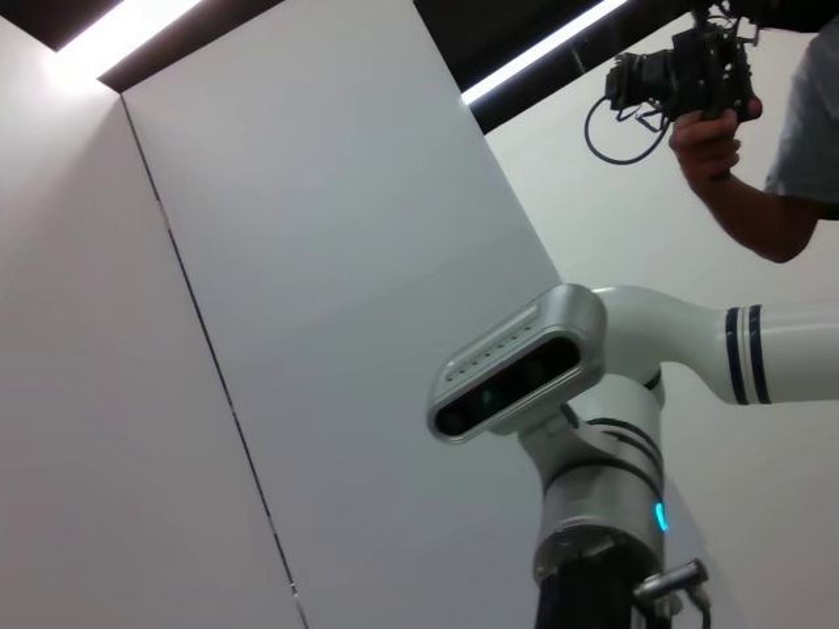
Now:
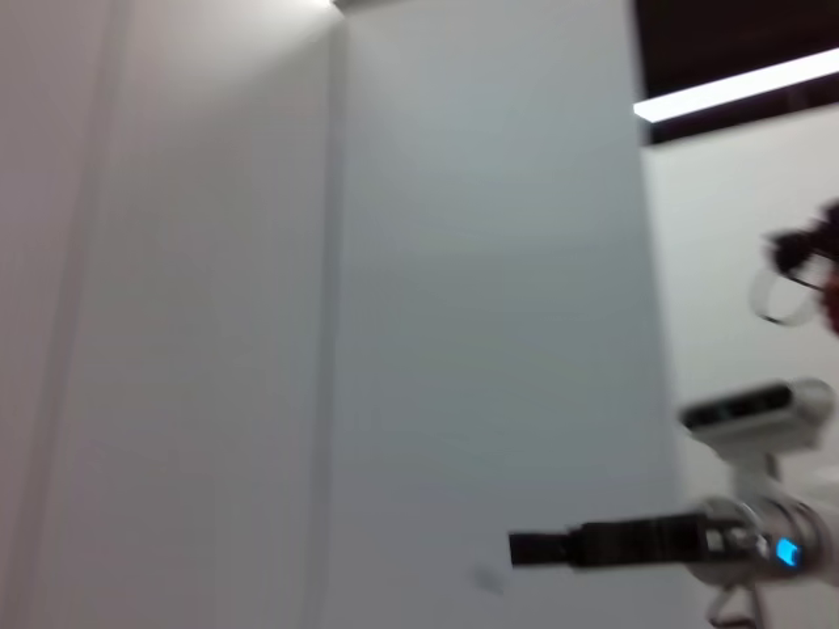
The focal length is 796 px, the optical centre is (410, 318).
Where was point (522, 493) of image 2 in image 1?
[496, 534]
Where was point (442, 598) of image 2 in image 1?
out of view
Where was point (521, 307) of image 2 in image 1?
[426, 345]
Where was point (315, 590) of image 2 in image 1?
out of view
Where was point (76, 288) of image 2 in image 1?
out of view
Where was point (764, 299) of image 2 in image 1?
[629, 253]
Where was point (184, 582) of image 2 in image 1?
out of view
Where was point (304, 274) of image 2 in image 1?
[189, 387]
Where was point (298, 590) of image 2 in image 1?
out of view
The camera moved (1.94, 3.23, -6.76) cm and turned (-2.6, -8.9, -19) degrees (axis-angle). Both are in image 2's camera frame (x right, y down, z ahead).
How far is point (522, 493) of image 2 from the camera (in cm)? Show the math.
Same point in image 1: (496, 534)
Lens distortion: small
Corrected for the turn = (496, 534) rotated by (2.6, 8.9, 19) degrees = (549, 537)
Disparity in y = 537 - 493 = 44 px
Pixels from centre = 537 - 318 = 219 px
Depth = (focal length * move down - pixels from centre * move ahead) / disparity = (796 * 3.23 - 219 * (-6.76)) / 44 = (2571.08 - (-1480.44)) / 44 = 4051.52 / 44 = 92.1 cm
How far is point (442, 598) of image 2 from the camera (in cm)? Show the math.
Same point in image 1: out of view, so can't triangulate
Estimated depth ≈ 92.5 cm
